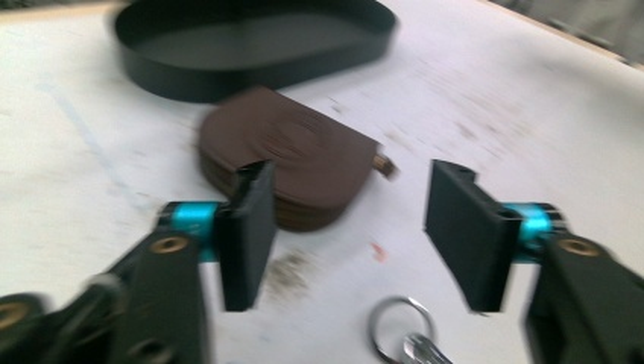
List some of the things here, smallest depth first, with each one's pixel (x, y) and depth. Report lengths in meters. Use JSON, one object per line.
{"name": "metal key ring", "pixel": [374, 316], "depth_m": 0.163}
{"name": "brown leather pouch", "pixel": [321, 163], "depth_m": 0.192}
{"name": "black tray", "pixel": [201, 50], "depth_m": 0.309}

